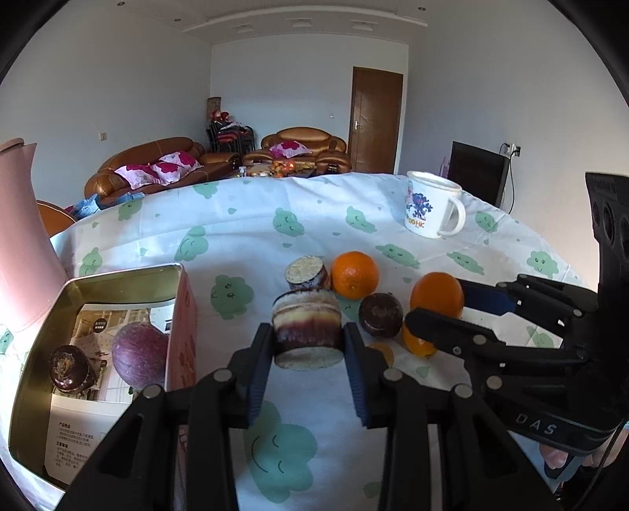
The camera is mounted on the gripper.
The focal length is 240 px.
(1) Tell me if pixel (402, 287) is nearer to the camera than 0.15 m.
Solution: nope
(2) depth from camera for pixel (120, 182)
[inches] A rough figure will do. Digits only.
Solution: 65
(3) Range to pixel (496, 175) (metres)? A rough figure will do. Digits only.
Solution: 1.04
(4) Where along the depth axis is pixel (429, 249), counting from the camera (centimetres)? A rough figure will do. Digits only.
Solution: 33
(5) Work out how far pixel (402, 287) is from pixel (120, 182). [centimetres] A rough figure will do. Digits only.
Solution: 249
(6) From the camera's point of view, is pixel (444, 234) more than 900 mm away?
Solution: nope
